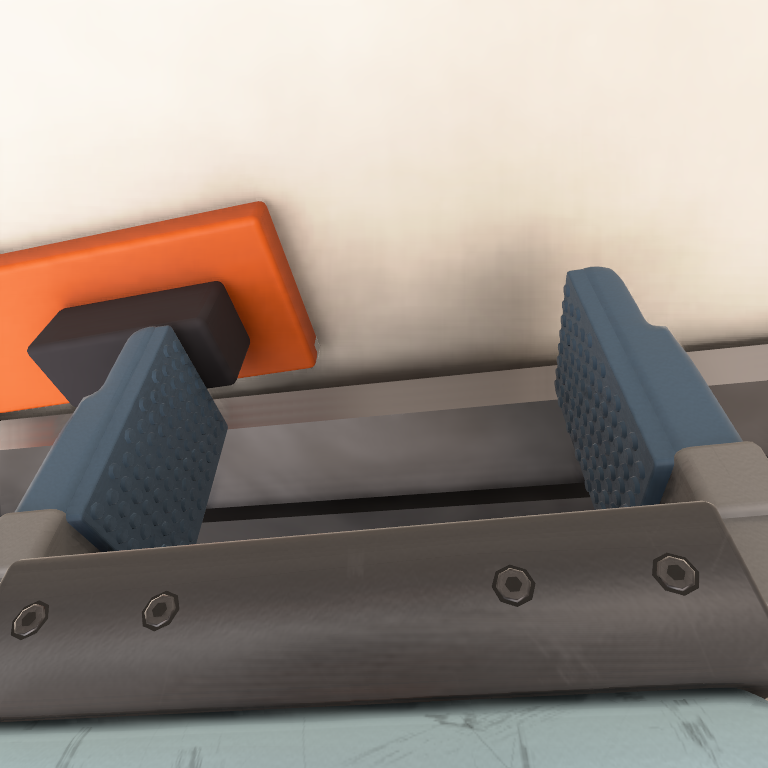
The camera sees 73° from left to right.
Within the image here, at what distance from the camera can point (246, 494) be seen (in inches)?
7.46

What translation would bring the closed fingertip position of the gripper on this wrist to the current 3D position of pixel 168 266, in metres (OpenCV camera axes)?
(-0.054, -0.025, 0.006)

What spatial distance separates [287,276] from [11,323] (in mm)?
83

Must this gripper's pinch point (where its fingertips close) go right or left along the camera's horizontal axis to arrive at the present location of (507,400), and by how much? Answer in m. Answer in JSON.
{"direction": "right", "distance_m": 0.039}

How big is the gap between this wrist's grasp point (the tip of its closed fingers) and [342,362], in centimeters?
4.3

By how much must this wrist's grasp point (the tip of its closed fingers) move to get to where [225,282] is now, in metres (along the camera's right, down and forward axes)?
(-0.040, -0.021, 0.008)

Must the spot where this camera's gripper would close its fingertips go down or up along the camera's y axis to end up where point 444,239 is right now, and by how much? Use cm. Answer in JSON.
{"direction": "up", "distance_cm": 3.3}

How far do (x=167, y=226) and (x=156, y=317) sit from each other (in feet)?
0.082

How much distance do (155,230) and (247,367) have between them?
0.151 ft

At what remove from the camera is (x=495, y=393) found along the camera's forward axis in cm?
15.8

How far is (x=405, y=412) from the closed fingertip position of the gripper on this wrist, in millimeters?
32

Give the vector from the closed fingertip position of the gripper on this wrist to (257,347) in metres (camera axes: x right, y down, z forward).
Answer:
(-0.035, -0.004, 0.023)

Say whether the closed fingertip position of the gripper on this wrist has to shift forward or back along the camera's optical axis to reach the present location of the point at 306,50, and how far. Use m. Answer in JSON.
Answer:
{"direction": "back", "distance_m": 0.018}

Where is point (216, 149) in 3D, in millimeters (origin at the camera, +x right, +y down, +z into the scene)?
(-41, -58, 128)

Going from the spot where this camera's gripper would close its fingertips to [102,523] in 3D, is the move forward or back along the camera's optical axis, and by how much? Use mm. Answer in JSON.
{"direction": "back", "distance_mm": 40}

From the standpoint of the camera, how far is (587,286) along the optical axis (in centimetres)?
10.7

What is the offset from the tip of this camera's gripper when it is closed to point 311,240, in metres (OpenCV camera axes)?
(-0.018, -0.033, 0.012)

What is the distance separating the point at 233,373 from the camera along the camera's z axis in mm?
137

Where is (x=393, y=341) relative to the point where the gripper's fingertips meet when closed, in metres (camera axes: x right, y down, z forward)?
(0.005, -0.007, 0.035)

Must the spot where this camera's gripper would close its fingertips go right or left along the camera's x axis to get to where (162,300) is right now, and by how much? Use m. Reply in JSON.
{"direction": "left", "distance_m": 0.055}
